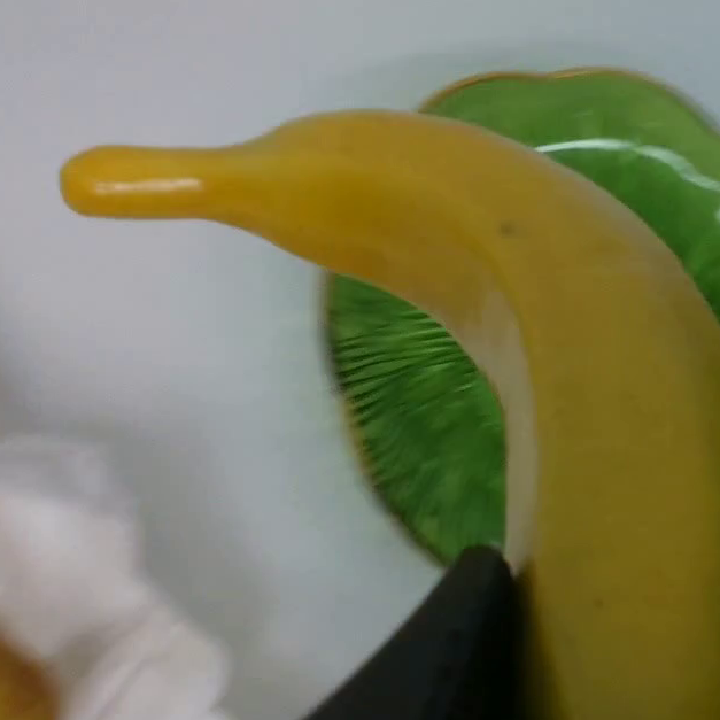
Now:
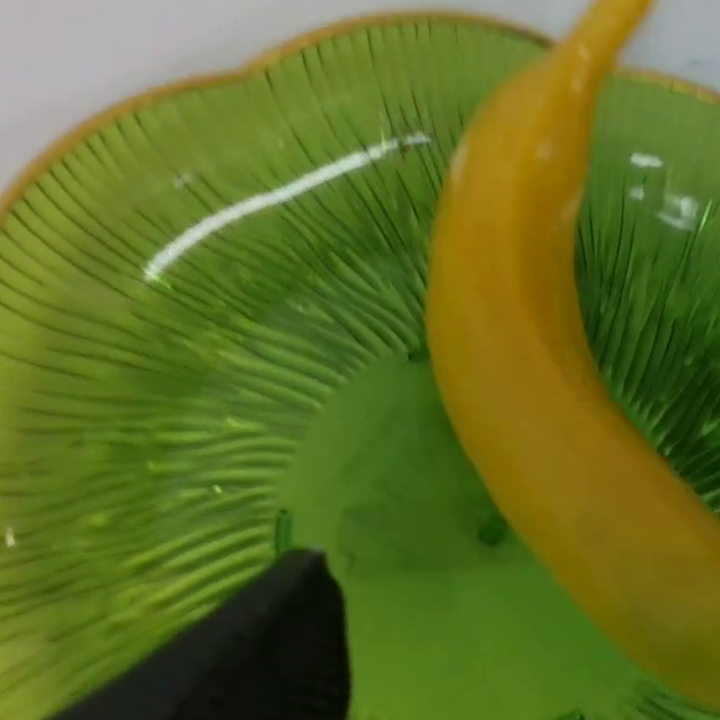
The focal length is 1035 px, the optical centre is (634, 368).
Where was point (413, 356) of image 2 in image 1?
hidden
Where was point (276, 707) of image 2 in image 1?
on the gripper
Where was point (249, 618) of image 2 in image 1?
on the gripper
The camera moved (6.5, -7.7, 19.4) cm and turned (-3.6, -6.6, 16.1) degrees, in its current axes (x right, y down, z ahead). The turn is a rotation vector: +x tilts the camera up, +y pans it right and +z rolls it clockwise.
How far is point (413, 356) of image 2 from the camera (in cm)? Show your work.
Match in image 1: hidden, so can't triangulate
Depth by eye: about 30.9 cm
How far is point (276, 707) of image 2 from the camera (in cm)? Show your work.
Match in image 1: it moves with the camera, so can't triangulate
Depth by eye: about 9.8 cm
